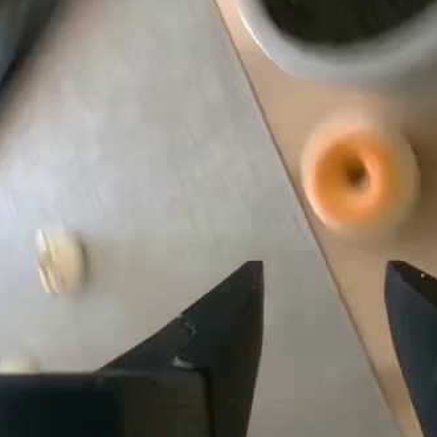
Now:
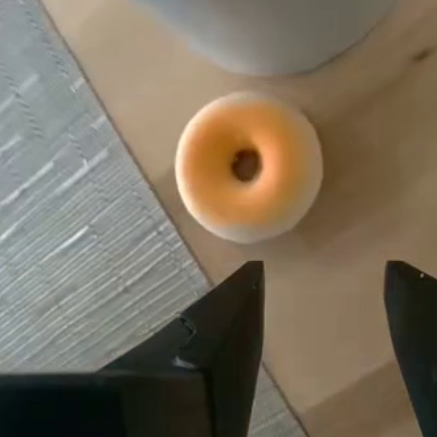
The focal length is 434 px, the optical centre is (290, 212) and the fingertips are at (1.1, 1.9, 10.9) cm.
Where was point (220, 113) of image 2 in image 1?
[341, 135]
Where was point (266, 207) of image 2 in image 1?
[367, 213]
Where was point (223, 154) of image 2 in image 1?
[341, 166]
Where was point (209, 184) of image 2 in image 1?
[327, 188]
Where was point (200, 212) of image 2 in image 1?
[320, 208]
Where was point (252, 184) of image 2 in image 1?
[360, 194]
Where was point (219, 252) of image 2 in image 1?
[332, 243]
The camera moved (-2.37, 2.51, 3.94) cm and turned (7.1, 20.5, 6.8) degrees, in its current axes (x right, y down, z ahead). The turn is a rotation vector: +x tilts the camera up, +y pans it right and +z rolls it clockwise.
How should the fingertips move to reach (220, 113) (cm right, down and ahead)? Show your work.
Match in image 1: (341, 135)
Lens distortion: small
With the camera's turn undone = (341, 135) rotated by (-7.1, -20.5, -6.8) degrees = (177, 193)
Disparity in y = 193 − 113 = 80 px
Pixels from centre = 193 − 212 = -19 px
Depth = (focal length × move down − pixels from centre × move ahead) / disparity = (434 × 2.51 − (-19) × 3.94) / 80 = (1089.34 − (-74.86)) / 80 = 1164.2 / 80 = 14.6 cm
Right of the camera = (x − centre x) × depth / focal length = (220 − 290) × 14.6 / 434 = -2.4 cm
Down from the camera = (y − centre y) × depth / focal length = (113 − 212) × 14.6 / 434 = -3.3 cm
Offset = (right, down, depth) − fingertips = (-2.4, -3.3, 14.6) − (1.1, 1.9, 10.9) = (-3.5, -5.2, 3.7) cm
Between the fingers? no
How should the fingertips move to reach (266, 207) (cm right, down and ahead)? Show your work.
Match in image 1: (367, 213)
Lens distortion: small
With the camera's turn undone = (367, 213) rotated by (-7.1, -20.5, -6.8) degrees = (213, 268)
Disparity in y = 268 − 207 = 61 px
Pixels from centre = 268 − 212 = 56 px
Depth = (focal length × move down − pixels from centre × move ahead) / disparity = (434 × 2.51 − 56 × 3.94) / 61 = (1089.34 − 220.64) / 61 = 868.7 / 61 = 14.2 cm
Right of the camera = (x − centre x) × depth / focal length = (266 − 290) × 14.2 / 434 = -0.8 cm
Down from the camera = (y − centre y) × depth / focal length = (207 − 212) × 14.2 / 434 = -0.2 cm
Offset = (right, down, depth) − fingertips = (-0.8, -0.2, 14.2) − (1.1, 1.9, 10.9) = (-1.9, -2.1, 3.3) cm
Between the fingers? no
